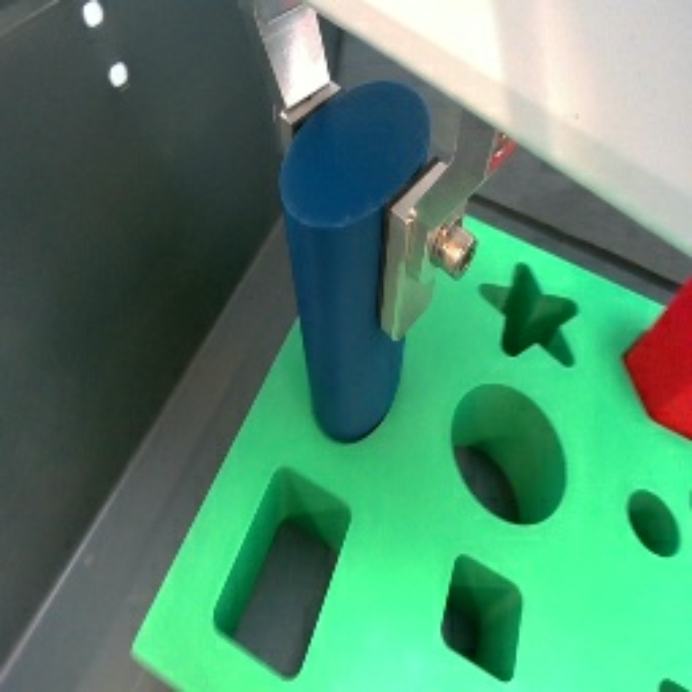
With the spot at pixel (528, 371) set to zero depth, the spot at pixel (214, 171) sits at 4.1 centimeters.
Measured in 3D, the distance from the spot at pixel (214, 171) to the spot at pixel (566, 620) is 24.2 centimeters.
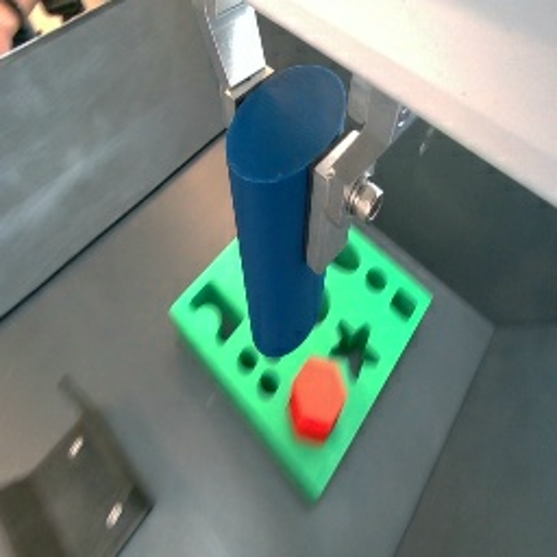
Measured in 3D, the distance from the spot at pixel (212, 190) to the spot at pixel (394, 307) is 31.5 centimeters.
